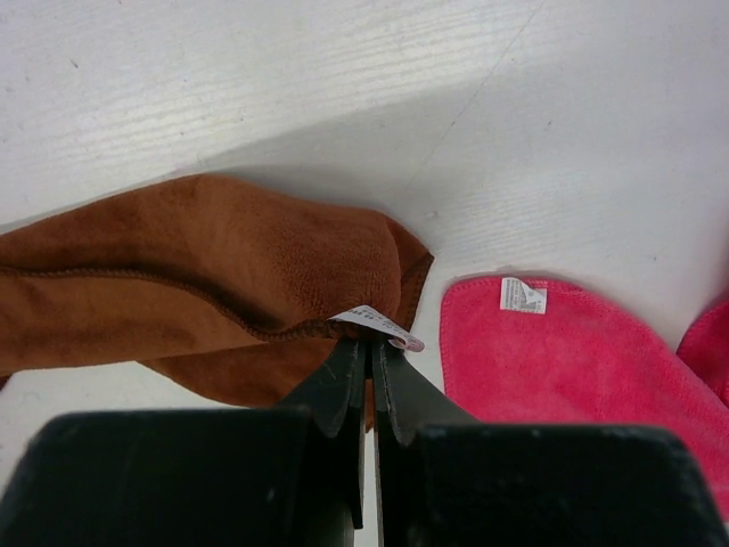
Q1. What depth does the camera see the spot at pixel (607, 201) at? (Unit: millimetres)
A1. Around 240 mm.

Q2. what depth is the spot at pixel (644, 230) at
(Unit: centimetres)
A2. I'd estimate 24.4 cm.

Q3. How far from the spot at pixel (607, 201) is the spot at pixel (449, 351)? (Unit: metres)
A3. 0.125 m or so.

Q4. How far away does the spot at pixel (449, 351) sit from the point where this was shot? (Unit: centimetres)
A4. Maybe 28.1 cm.

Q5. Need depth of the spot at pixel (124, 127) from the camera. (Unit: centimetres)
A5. Somewhere near 24.7 cm.

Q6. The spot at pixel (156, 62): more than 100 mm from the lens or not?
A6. Yes.

